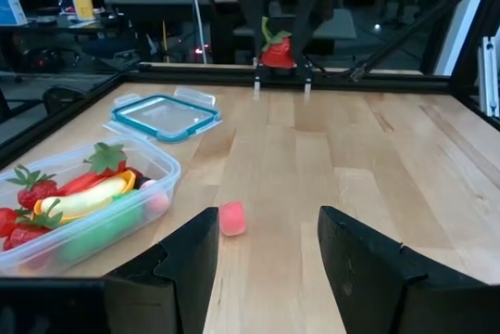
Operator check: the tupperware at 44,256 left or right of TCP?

Left

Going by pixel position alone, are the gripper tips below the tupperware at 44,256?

No

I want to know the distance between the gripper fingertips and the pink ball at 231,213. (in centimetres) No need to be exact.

Approximately 17 cm

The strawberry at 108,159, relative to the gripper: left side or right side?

Left

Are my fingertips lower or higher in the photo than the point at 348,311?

Higher

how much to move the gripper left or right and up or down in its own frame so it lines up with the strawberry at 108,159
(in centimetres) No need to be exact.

Left by 14 cm, then down by 4 cm

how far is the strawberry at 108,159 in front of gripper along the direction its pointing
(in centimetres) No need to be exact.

Approximately 19 cm

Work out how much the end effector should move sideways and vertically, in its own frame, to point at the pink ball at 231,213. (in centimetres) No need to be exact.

Left by 2 cm, then down by 8 cm

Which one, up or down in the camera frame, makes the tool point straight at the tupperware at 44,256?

Down

